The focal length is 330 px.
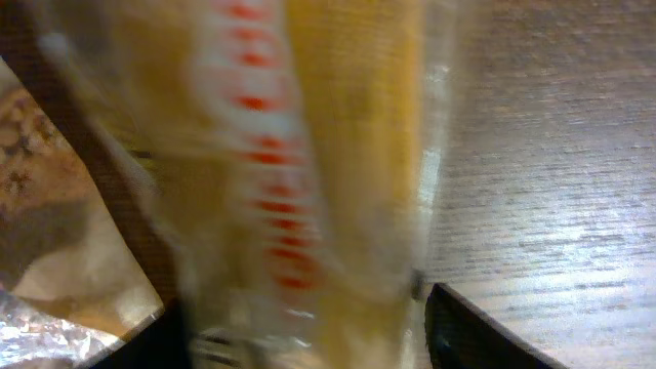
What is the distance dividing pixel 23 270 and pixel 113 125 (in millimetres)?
48

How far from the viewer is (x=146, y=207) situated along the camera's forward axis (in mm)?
97

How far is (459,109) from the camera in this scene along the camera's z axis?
9.7 cm

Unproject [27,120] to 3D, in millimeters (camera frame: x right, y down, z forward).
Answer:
(-81, -17, 88)

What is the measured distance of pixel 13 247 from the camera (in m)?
0.090

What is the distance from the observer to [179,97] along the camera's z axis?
8.4 cm

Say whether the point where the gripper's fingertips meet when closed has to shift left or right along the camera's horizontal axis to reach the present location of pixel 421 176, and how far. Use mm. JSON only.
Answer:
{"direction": "right", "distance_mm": 28}

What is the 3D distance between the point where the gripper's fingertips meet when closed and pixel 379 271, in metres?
0.019

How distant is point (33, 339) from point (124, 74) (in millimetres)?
85

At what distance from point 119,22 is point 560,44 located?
11.6 centimetres

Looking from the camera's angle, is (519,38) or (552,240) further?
(552,240)

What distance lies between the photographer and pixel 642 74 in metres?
0.092

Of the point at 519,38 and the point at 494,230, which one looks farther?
the point at 494,230

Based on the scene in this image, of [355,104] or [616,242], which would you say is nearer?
[355,104]

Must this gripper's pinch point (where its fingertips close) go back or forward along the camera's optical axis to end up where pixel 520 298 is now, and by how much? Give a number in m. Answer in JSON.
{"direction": "forward", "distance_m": 0.025}

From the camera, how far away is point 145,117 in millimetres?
87

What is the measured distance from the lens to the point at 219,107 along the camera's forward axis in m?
0.084

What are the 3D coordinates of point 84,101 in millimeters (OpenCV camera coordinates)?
(-66, -22, 88)

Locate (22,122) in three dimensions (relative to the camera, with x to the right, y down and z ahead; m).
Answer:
(-0.082, -0.017, 0.088)

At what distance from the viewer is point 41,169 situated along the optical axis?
0.089 meters

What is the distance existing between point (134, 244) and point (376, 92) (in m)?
0.085

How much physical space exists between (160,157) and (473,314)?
8.8 centimetres

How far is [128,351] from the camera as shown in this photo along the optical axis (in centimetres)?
6.1

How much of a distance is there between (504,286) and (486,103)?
6.6 centimetres

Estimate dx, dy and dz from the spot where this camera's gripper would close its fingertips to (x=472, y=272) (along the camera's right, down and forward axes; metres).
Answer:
(0.051, -0.003, 0.021)
